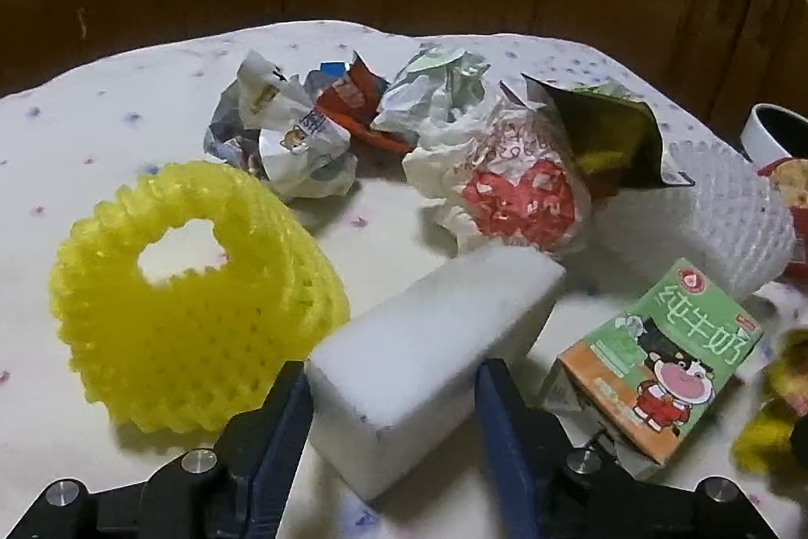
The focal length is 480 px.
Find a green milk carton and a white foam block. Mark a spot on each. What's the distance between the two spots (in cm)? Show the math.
Green milk carton: at (662, 362), depth ≈ 13.5 cm
White foam block: at (429, 355), depth ≈ 11.2 cm
Gap across the image ≈ 8.0 cm
Depth gap = 13.5 - 11.2 = 2.3 cm
Distance = √(gap across the image² + depth gap²) = √(8.0² + 2.3²) = 8.3 cm
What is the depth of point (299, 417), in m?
0.101
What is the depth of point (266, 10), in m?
1.453
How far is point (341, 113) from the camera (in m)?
0.235
